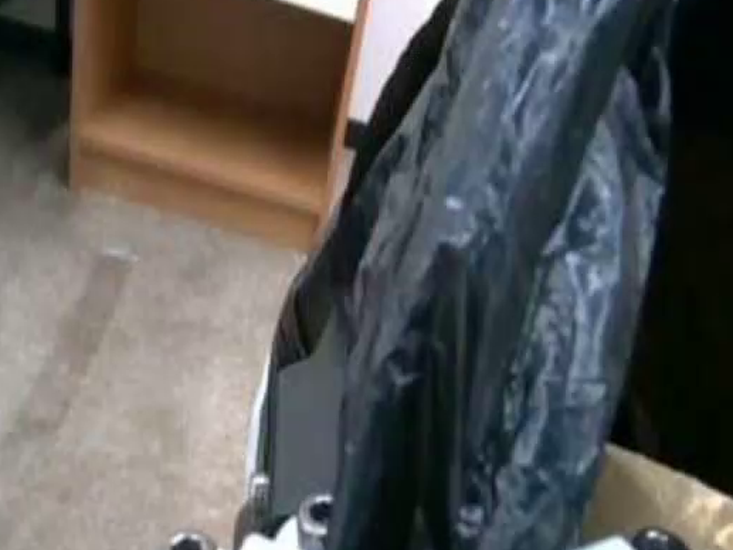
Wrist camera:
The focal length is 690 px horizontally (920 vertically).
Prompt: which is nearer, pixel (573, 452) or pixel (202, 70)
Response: Pixel (573, 452)

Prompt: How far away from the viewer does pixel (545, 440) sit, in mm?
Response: Around 76 millimeters

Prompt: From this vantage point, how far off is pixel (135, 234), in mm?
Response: Around 966 millimeters

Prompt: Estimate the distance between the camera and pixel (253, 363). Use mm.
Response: Around 827 millimeters

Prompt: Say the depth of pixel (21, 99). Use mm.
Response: Around 1188 millimeters

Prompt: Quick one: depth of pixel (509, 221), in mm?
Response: Around 74 millimeters

